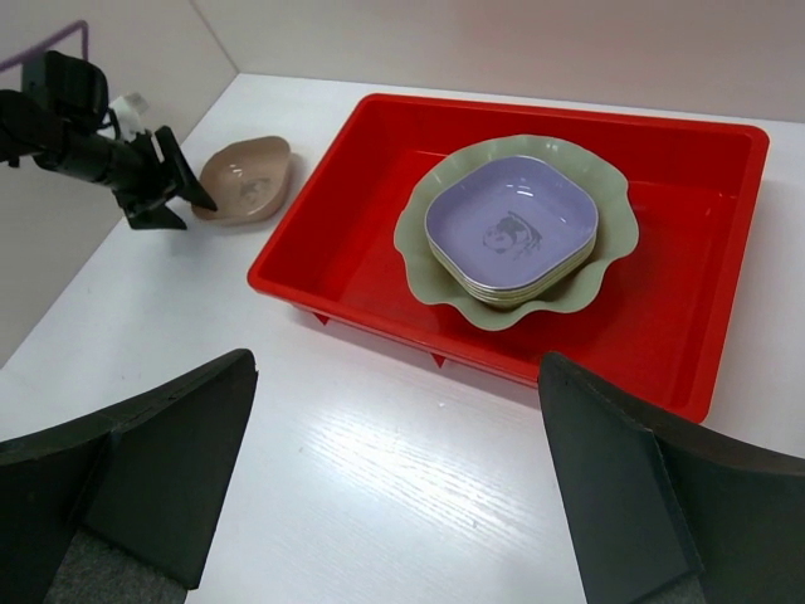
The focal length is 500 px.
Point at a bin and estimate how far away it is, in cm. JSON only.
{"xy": [503, 112], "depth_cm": 53.2}
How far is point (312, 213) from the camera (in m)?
0.565
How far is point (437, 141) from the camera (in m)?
0.615
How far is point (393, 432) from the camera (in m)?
0.470
